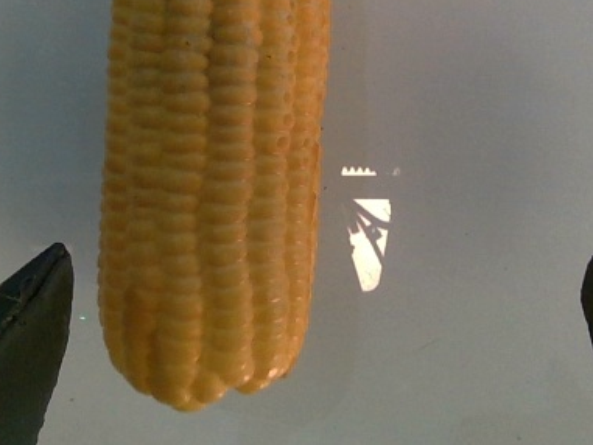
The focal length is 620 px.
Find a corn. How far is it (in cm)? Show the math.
Location: (215, 78)
Opposite edges: (109, 74), (325, 85)
Span in pixels = sqrt((325 - 109)**2 + (85 - 74)**2) = 216 px
Physical span ~ 4.3 cm
Depth = focal length * physical span / span in pixels = 620 * 4.3 / 216 = 12.3 cm
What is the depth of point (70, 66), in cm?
17.0
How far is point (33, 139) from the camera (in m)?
0.172
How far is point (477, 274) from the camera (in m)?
0.174
